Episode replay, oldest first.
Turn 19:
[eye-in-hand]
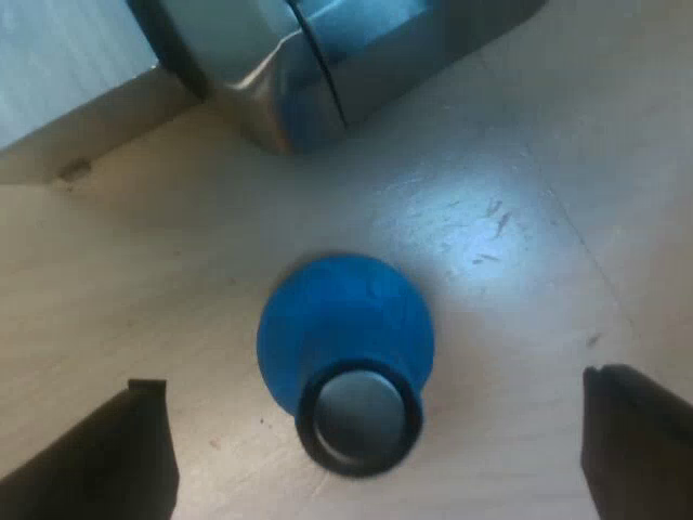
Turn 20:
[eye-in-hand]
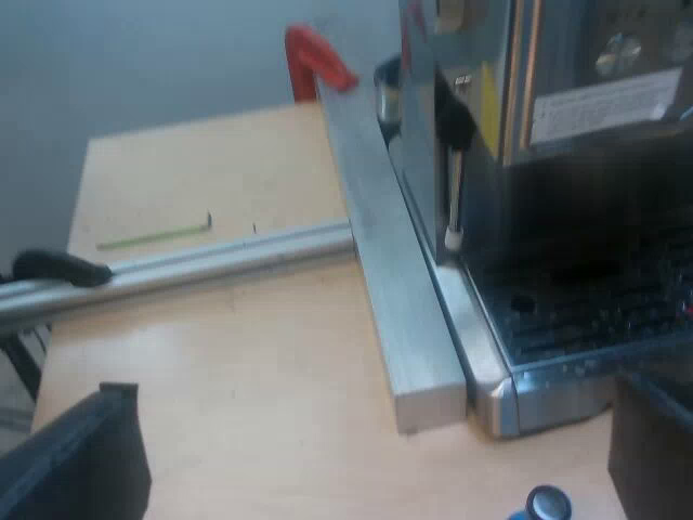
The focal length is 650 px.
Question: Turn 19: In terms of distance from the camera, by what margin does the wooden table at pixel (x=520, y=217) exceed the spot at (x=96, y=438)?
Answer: 100 millimetres

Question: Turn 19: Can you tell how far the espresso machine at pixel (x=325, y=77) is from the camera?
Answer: 138 millimetres

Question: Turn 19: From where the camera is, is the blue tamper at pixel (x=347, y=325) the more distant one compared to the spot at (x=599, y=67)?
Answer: Nope

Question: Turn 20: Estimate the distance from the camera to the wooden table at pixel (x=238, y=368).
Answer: 538 millimetres

